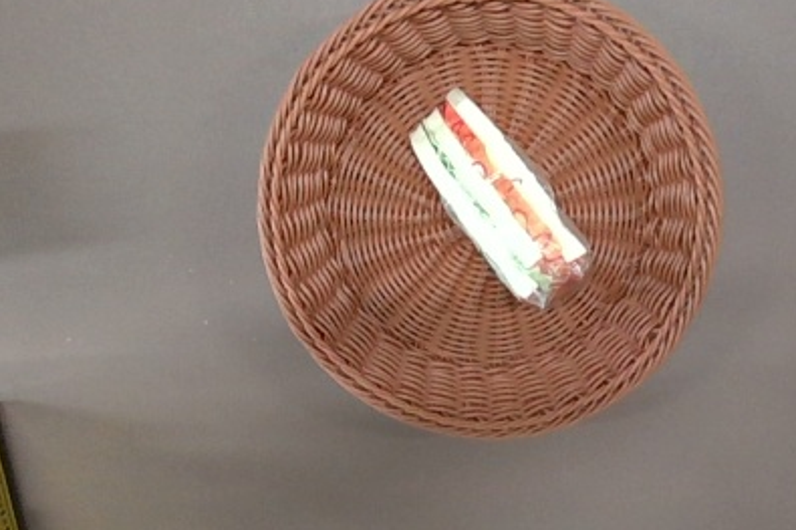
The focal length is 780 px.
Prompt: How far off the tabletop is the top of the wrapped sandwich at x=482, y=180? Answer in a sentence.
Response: Its top is 5.0in up.

